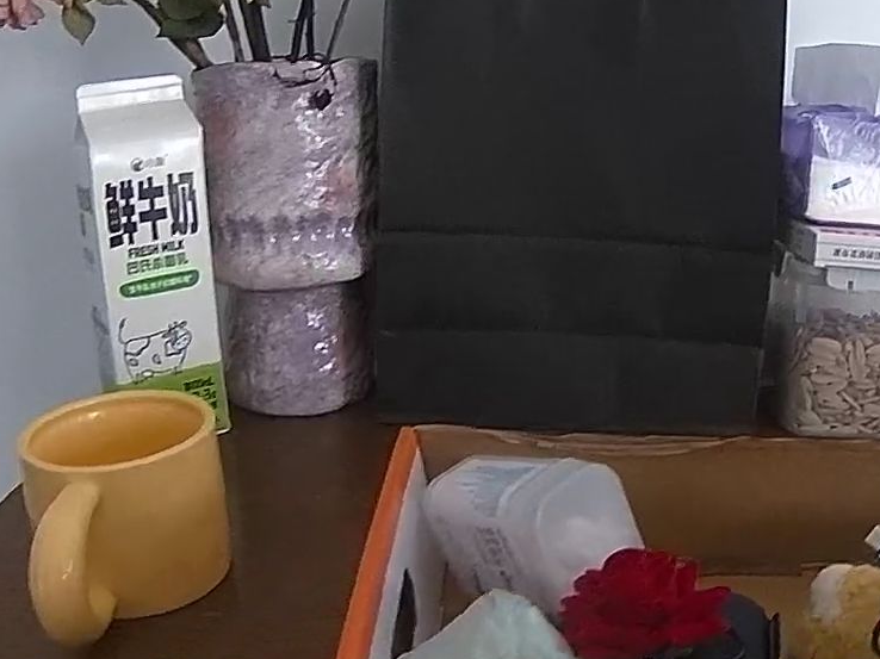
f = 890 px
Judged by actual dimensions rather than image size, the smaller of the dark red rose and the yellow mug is the dark red rose.
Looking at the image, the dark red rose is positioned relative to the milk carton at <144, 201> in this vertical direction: down.
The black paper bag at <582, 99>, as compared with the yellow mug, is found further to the right in the image.
